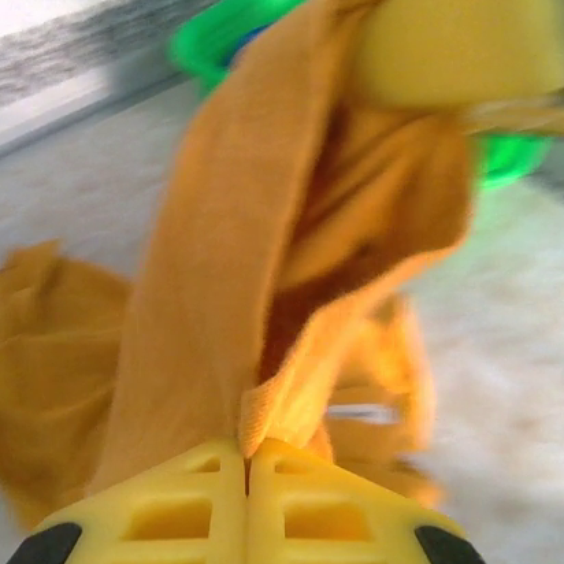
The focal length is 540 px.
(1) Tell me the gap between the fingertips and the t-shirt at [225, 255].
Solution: 39 mm
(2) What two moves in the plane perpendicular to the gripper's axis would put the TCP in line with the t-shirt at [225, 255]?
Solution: left by 4 mm / up by 29 mm
